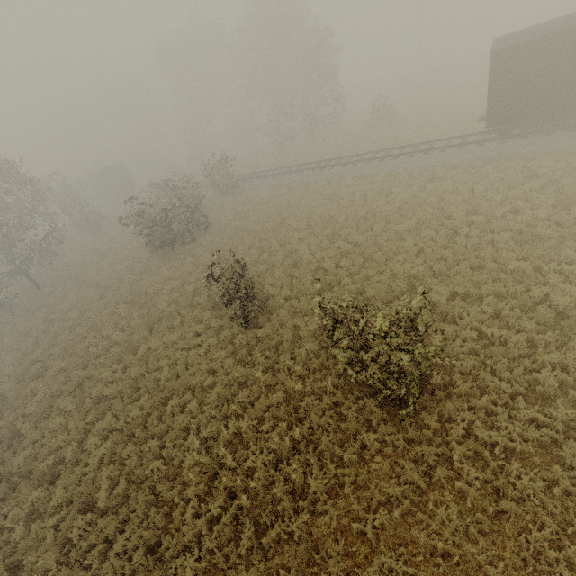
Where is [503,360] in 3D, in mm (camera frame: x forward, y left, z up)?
(7996, -5985, -2012)

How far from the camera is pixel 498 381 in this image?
752 centimetres

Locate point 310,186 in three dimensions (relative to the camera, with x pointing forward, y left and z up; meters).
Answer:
(23.52, -1.87, 8.27)

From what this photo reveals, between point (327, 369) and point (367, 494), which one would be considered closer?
point (367, 494)

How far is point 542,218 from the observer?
11.7m

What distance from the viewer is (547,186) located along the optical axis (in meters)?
13.4

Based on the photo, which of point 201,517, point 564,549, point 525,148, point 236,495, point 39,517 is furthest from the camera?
point 525,148

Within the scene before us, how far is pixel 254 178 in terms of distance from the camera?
29.5 m

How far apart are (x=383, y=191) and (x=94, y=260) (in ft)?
85.4

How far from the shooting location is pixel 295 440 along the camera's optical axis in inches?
337

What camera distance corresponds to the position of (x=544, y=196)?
12.6 metres

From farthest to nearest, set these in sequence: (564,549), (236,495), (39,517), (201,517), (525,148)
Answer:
(525,148) > (39,517) > (236,495) > (201,517) > (564,549)

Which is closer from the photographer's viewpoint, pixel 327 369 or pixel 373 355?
pixel 373 355

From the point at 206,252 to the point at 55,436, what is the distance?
12.6m

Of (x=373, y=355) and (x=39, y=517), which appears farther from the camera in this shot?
(x=39, y=517)

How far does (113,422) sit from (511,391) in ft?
43.7

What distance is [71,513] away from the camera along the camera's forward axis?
870cm

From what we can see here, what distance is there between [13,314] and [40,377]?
1235 cm
